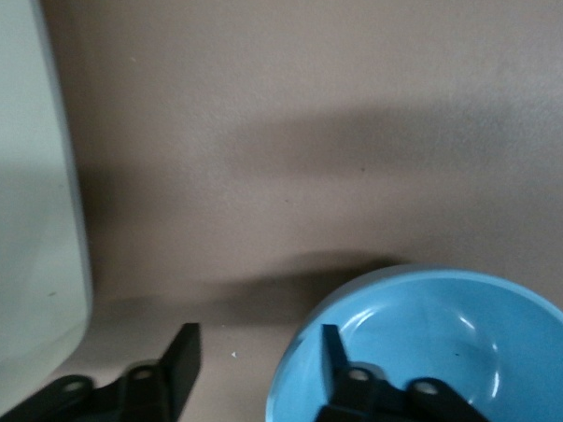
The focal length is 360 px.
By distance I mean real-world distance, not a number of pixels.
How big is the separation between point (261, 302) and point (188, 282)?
0.042 meters

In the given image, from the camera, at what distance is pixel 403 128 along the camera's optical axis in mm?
177

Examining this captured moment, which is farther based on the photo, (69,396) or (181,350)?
(181,350)

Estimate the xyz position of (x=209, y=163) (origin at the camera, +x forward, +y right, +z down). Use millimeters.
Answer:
(184, -36, -24)

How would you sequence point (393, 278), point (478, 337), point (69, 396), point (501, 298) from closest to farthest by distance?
1. point (69, 396)
2. point (393, 278)
3. point (501, 298)
4. point (478, 337)

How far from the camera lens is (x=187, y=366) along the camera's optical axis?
5.63 inches

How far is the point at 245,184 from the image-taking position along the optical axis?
0.608 ft

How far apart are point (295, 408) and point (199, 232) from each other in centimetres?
9.9

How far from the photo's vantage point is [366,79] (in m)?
0.174

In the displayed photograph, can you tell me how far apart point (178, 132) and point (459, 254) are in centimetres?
15.7

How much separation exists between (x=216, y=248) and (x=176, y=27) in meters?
0.110

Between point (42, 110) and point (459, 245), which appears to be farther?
point (459, 245)

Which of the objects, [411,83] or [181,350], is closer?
[181,350]

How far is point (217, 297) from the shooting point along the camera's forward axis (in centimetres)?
19.7

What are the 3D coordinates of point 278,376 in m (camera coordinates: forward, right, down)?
(0.144, -0.001, 0.067)

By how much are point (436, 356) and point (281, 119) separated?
0.146 m

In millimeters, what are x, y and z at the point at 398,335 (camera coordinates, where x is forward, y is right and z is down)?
(188, 61, 66)

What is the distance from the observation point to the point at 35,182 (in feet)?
0.444

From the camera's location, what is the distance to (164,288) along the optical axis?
0.198 metres

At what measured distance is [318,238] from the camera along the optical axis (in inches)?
7.41

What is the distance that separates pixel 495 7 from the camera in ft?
0.543

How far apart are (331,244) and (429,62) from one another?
0.099m

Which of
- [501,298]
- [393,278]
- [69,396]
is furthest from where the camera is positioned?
[501,298]
